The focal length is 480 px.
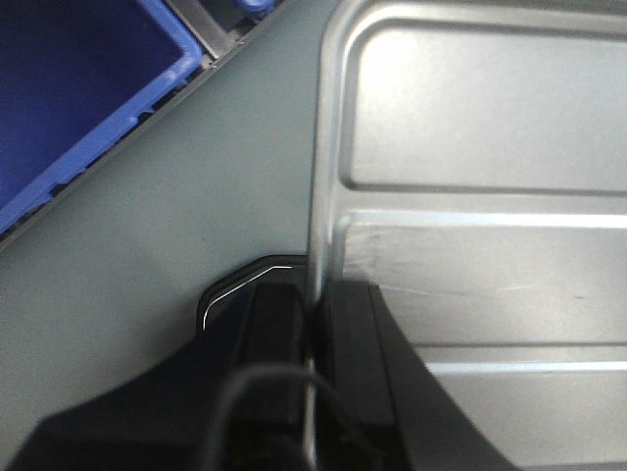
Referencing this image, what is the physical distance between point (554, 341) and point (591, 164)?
0.061 m

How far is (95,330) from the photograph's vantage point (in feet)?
3.018

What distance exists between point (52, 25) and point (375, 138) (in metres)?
0.788

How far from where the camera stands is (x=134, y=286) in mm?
915

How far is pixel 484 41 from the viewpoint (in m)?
0.123

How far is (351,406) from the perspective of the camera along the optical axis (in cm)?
7.2

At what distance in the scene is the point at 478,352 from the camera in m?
0.160

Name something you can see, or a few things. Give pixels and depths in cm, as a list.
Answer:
- blue box [69, 97]: 80.1 cm
- silver tray [470, 148]: 14.0 cm

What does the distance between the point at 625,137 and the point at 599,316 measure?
0.061 meters

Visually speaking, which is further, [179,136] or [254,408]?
[179,136]

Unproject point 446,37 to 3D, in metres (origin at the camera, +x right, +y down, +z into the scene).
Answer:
(0.036, -0.044, 0.121)

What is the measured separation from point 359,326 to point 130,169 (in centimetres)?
91.6

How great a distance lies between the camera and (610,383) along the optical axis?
0.160 m

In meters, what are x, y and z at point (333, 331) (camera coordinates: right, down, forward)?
(0.006, 0.023, 0.093)

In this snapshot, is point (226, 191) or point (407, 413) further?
point (226, 191)

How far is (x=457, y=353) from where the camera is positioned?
15.5 cm

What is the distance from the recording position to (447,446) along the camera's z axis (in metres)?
0.063
